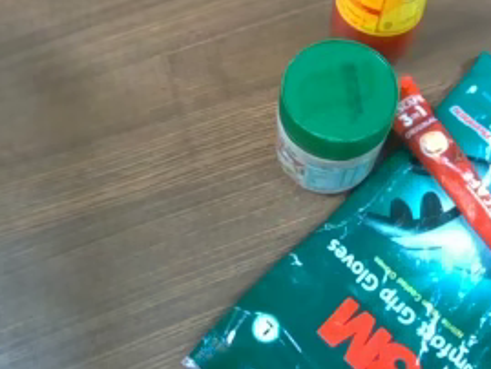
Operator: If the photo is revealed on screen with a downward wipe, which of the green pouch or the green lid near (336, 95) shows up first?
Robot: The green lid
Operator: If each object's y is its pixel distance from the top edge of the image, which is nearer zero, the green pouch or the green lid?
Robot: The green lid
